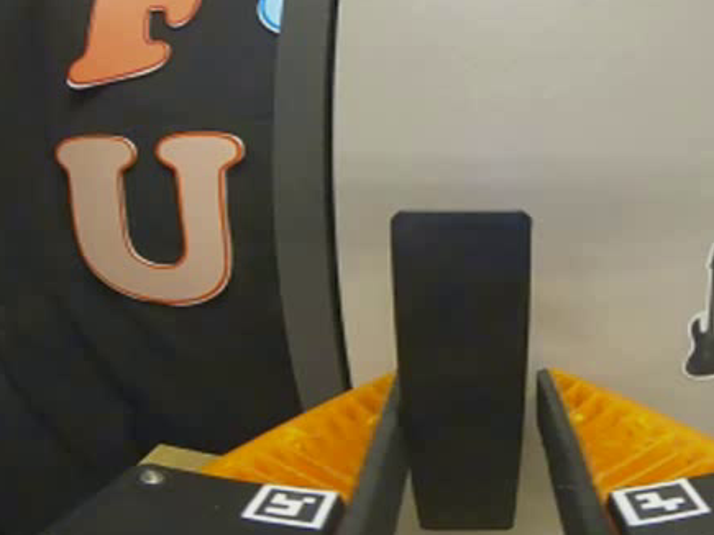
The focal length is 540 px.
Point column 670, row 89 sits 12.8 cm from the camera.
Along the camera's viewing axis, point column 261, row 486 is 9.0 cm out.
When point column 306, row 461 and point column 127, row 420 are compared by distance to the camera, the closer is point column 306, row 461.
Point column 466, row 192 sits 14.7 cm from the camera.
